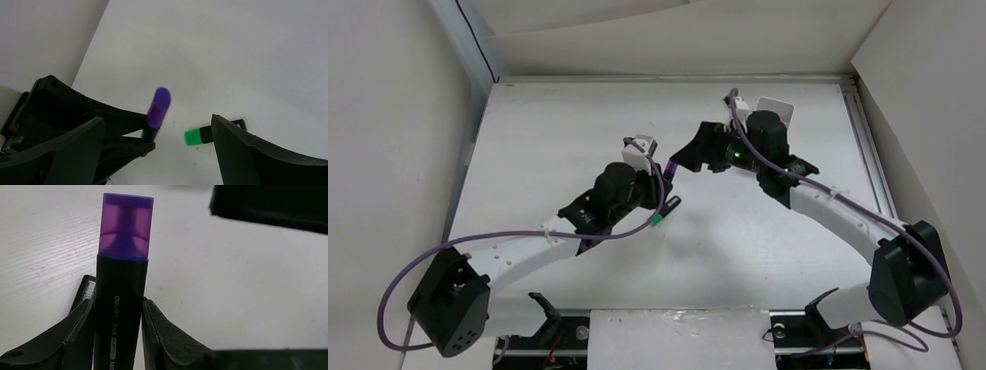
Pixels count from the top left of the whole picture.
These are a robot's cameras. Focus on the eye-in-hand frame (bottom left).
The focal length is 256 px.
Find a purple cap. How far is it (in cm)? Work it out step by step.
Position in the image: (125, 227)
Edges: (122, 259), (128, 195)
Size in the image = sqrt((128 - 122)^2 + (259 - 195)^2) = 64 px
True size ≈ 3.1 cm
Distance from the camera = focal length * true size / size in the image = 256 * 3.1 / 64 = 12.4 cm
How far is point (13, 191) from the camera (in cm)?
29.9
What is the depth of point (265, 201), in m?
0.08
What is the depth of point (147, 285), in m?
0.32
